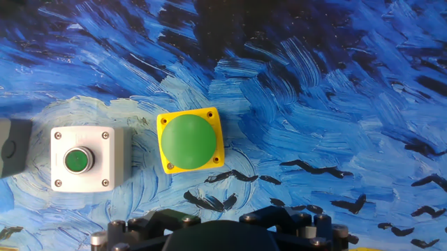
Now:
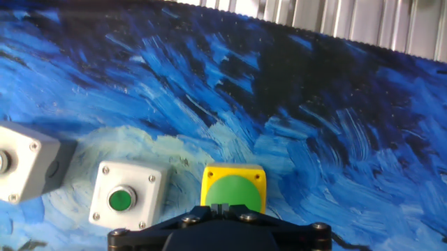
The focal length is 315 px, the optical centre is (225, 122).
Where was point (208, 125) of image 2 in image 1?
[159, 80]
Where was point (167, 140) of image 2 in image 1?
[121, 103]
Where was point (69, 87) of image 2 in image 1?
[12, 68]
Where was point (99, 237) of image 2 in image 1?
[73, 210]
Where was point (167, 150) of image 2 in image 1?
[123, 112]
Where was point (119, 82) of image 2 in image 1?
[61, 53]
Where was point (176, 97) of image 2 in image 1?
[121, 58]
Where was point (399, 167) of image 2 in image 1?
[351, 85]
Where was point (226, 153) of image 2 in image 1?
[182, 104]
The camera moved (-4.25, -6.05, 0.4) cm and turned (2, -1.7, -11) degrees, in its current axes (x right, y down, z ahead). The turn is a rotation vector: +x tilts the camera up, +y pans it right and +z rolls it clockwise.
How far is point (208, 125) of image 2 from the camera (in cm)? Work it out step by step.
Match in image 1: (159, 80)
Lens distortion: small
Corrected for the turn = (159, 80) rotated by (-2, 1.7, 11) degrees = (177, 80)
Disparity in y = 80 - 125 = -45 px
Pixels from centre = 80 - 122 = -42 px
Depth = (focal length * move down - pixels from centre * move ahead) / disparity = (315 * (-6.05) - (-42) * 0.4) / (-45) = (-1905.75 - (-16.8)) / (-45) = -1888.95 / (-45) = 42.0 cm
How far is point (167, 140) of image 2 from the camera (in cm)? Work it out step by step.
Match in image 1: (121, 103)
Lens distortion: small
Corrected for the turn = (121, 103) rotated by (-2, 1.7, 11) degrees = (136, 96)
Disparity in y = 96 - 140 = -44 px
Pixels from centre = 96 - 122 = -26 px
Depth = (focal length * move down - pixels from centre * move ahead) / disparity = (315 * (-6.05) - (-26) * 0.4) / (-44) = (-1905.75 - (-10.4)) / (-44) = -1895.35 / (-44) = 43.1 cm
